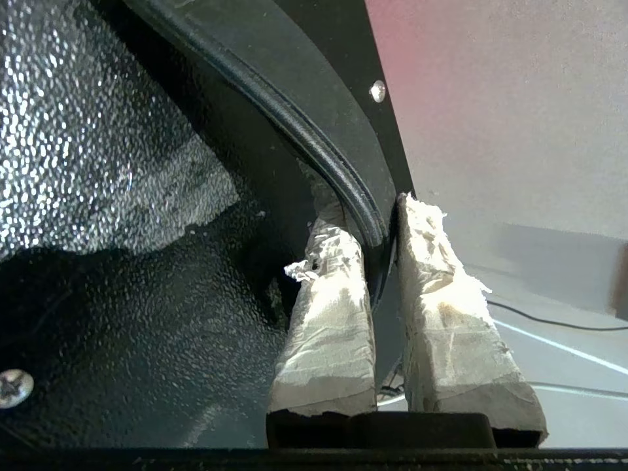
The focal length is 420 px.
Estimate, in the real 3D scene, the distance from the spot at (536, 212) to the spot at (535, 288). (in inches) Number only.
7.3
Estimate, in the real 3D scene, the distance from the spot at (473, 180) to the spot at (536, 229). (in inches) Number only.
3.6
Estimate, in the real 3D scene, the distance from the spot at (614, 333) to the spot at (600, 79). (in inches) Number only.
16.7
